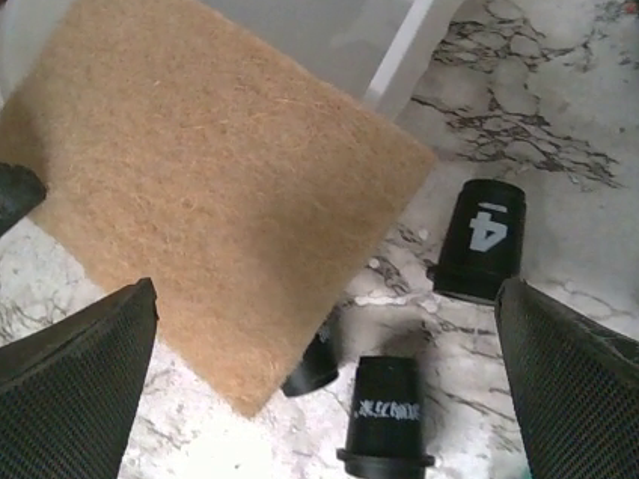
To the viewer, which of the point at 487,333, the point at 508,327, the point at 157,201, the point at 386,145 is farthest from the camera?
the point at 487,333

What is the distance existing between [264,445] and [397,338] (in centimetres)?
7.5

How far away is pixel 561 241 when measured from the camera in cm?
22.4

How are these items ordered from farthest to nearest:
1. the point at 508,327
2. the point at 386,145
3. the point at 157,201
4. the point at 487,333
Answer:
1. the point at 487,333
2. the point at 157,201
3. the point at 386,145
4. the point at 508,327

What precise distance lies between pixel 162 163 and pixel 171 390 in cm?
12.2

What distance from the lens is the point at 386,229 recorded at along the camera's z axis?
6.69 inches

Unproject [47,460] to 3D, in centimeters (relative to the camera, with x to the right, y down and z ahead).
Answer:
(-4.2, 3.4, 9.4)

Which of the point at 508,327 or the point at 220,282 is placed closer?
the point at 508,327

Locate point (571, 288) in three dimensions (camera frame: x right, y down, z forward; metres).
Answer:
(0.096, 0.019, 0.221)

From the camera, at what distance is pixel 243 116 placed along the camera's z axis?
0.618ft

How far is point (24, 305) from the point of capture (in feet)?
1.00

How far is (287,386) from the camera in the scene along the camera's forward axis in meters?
0.23

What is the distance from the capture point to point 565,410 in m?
0.10

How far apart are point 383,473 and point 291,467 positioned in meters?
0.06

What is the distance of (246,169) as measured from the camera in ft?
0.61

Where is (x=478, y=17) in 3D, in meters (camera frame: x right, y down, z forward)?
(0.066, -0.092, 0.242)

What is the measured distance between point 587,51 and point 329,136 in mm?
121

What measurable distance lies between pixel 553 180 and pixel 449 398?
95 millimetres

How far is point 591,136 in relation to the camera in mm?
224

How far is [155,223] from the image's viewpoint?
0.20m

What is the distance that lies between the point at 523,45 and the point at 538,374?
0.530ft

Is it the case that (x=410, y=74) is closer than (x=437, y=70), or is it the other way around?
(x=410, y=74)
